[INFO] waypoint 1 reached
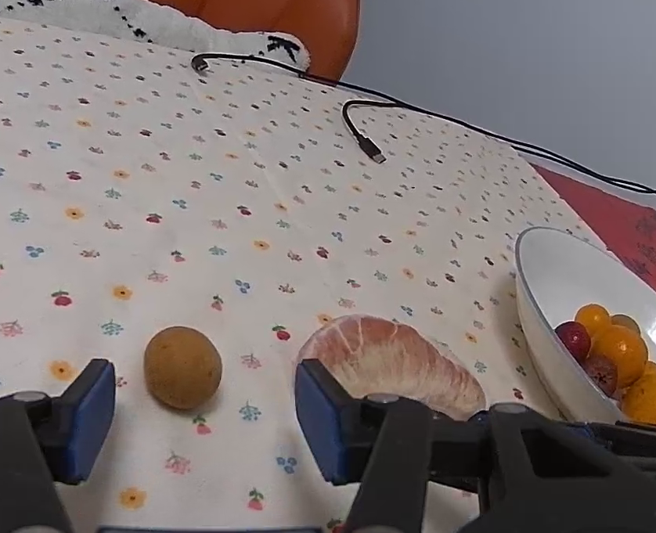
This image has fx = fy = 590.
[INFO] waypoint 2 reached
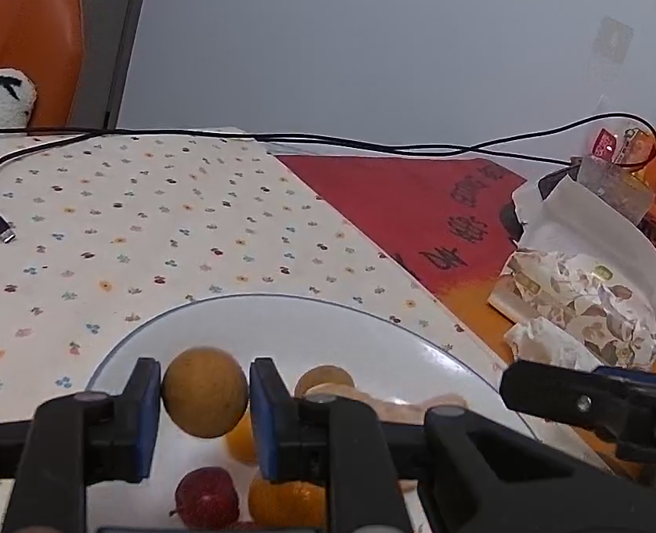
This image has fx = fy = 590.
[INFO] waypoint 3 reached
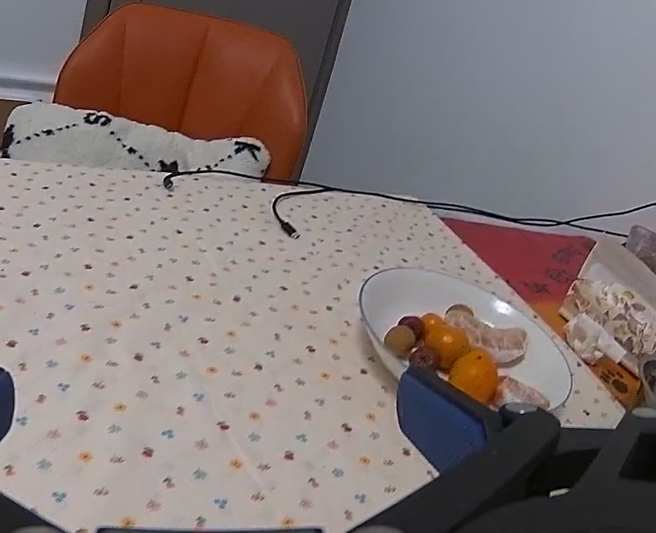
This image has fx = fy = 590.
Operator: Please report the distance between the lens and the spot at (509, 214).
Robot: 130.2 cm
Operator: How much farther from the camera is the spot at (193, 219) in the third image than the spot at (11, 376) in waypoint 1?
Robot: 42.8 cm
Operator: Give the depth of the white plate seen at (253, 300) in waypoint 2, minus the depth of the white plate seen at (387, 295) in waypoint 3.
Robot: -24.9 cm
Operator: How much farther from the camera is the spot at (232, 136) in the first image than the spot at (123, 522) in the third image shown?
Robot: 9.6 cm
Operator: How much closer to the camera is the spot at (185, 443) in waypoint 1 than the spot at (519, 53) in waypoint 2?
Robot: 64.7 cm
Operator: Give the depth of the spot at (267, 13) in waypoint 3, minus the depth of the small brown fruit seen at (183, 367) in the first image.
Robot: 160.8 cm
